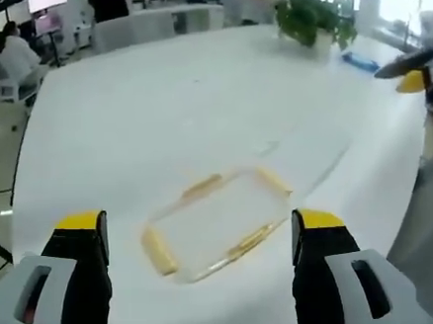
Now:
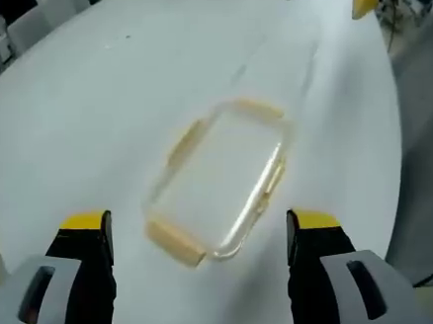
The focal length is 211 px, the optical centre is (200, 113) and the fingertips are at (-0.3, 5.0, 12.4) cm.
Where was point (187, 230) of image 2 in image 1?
[171, 248]
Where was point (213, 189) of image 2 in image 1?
[205, 228]
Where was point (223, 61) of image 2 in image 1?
[263, 132]
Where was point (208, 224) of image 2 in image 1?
[189, 251]
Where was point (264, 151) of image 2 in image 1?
[259, 217]
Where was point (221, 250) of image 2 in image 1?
[191, 272]
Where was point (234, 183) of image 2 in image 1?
[223, 230]
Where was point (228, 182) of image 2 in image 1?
[219, 228]
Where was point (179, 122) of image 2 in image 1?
[204, 170]
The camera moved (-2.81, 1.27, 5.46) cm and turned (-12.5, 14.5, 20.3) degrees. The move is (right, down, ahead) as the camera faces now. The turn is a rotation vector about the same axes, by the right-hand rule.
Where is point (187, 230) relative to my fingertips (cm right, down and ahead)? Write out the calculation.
Match in image 1: (171, 248)
Lens distortion: too large to triangulate
Depth by eye ≈ 18.3 cm
Right of the camera ≈ -1.3 cm
Down from the camera ≈ 11.4 cm
From the fingertips = (right, down, depth) - fingertips = (-1.3, 11.4, 18.3) - (-0.3, 5.0, 12.4) = (-1.0, 6.4, 5.9) cm
If I closed now, would that point be between the fingertips? no
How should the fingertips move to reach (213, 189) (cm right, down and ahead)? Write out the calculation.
Match in image 1: (205, 228)
Lens distortion: too large to triangulate
Depth by eye ≈ 20.9 cm
Right of the camera ≈ 1.3 cm
Down from the camera ≈ 7.9 cm
From the fingertips = (right, down, depth) - fingertips = (1.3, 7.9, 20.9) - (-0.3, 5.0, 12.4) = (1.6, 2.9, 8.5) cm
If I closed now, would that point be between the fingertips? no
